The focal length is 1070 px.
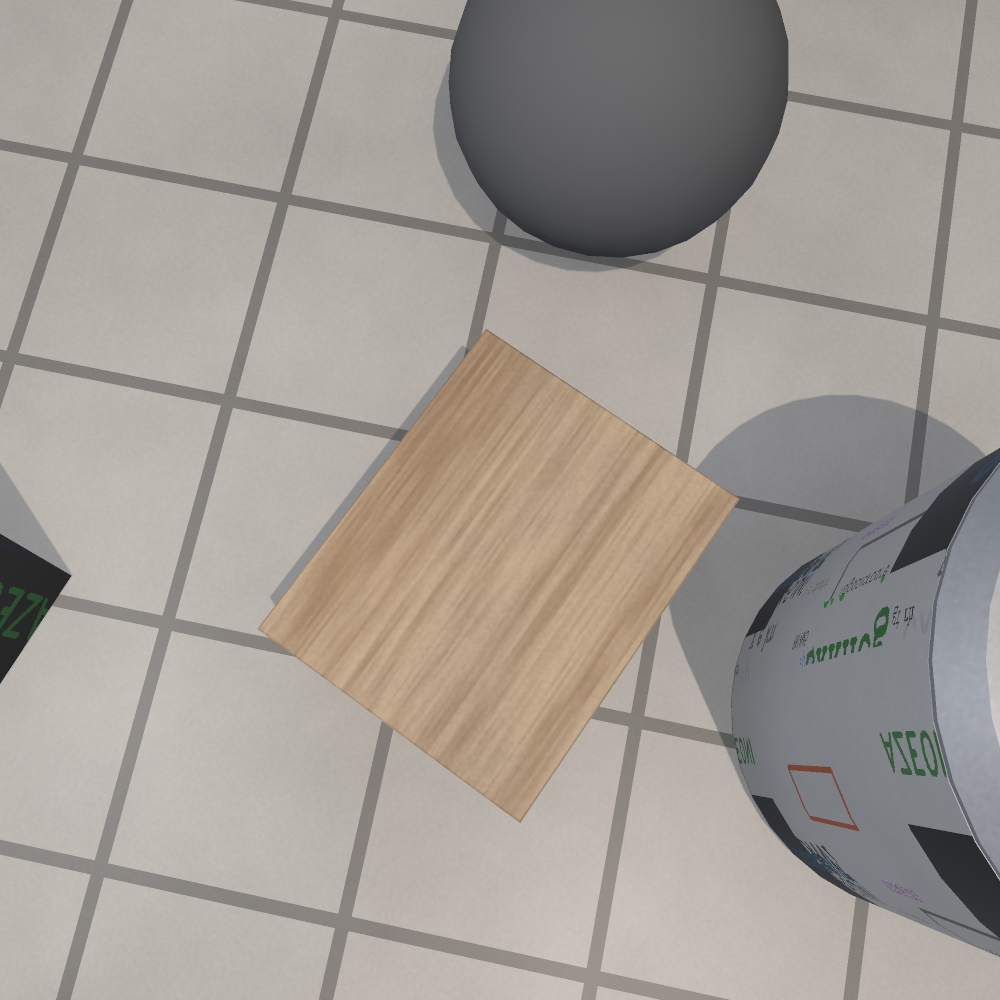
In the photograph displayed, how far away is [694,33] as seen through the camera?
0.594 feet

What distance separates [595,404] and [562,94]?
0.176ft

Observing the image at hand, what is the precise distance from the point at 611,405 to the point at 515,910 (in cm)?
10.6

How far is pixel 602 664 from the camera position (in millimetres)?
179

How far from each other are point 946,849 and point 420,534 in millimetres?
96

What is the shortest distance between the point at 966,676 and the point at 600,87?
0.386 feet

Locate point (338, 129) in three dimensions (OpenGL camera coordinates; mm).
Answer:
(-38, 86, -248)

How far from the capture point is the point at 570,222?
0.662 feet

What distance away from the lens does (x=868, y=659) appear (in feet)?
0.445

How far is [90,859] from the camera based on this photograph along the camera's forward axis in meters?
0.211

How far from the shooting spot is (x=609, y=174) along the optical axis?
0.625ft

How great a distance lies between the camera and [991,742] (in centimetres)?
11.0

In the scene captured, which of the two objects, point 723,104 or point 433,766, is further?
point 433,766

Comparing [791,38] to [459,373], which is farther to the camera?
[791,38]

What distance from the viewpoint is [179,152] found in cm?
24.6

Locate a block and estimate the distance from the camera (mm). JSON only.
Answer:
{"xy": [500, 572], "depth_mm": 183}

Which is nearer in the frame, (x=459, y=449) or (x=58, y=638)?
(x=459, y=449)

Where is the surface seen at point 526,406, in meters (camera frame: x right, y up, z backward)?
(0.005, 0.017, -0.190)
